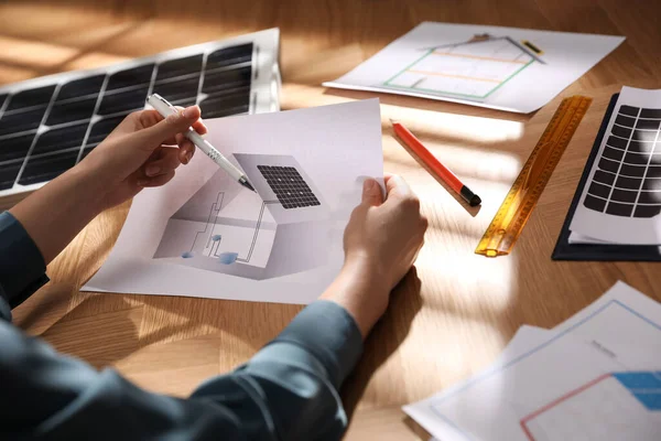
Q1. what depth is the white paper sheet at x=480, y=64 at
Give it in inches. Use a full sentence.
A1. The white paper sheet at x=480, y=64 lies at roughly 48.9in from the camera.

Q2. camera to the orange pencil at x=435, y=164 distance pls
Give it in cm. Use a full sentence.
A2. The distance between the lens and the orange pencil at x=435, y=164 is 109.5cm.

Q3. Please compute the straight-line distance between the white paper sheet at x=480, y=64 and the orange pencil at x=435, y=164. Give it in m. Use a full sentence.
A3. distance from the white paper sheet at x=480, y=64 to the orange pencil at x=435, y=164 is roughly 0.207m

